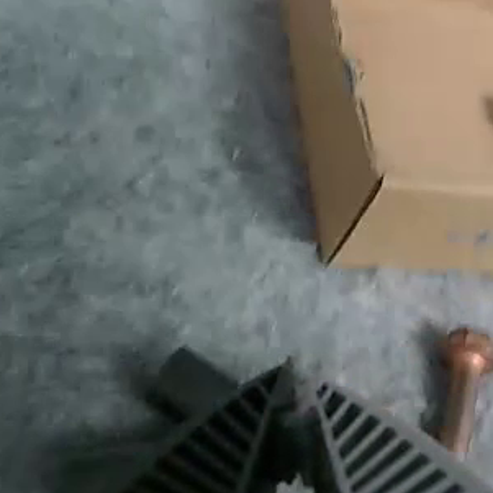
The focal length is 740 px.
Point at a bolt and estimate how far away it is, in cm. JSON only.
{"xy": [467, 351], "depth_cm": 22.7}
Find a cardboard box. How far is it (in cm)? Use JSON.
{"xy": [434, 2], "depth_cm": 33.3}
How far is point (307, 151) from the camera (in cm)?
25.9
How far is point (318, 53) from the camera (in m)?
0.248
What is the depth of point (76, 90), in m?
0.241
